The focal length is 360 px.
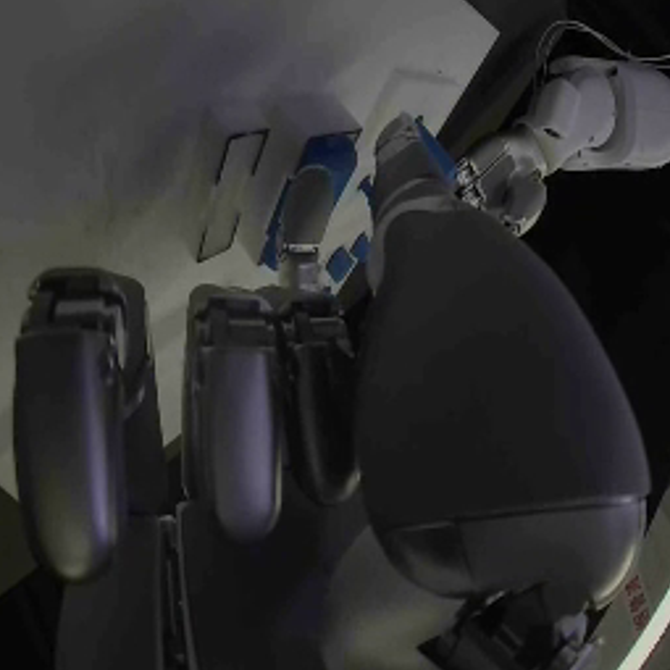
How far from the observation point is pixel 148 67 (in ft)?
0.273

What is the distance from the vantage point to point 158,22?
0.075m

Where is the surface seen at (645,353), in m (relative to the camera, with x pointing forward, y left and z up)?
(0.764, -0.858, -0.083)

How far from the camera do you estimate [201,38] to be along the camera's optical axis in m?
0.089

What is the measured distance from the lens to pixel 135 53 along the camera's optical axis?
77mm

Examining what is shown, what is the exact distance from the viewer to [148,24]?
0.073m

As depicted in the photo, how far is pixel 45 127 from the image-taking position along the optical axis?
0.231 ft

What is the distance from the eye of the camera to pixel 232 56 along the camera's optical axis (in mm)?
104

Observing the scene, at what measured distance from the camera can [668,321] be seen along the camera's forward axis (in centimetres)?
75.5

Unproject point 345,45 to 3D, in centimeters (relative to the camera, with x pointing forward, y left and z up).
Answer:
(14.1, -0.4, 10.7)

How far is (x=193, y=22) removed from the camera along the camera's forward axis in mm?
83

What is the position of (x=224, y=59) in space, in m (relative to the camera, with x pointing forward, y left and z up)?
(0.102, 0.039, 0.074)
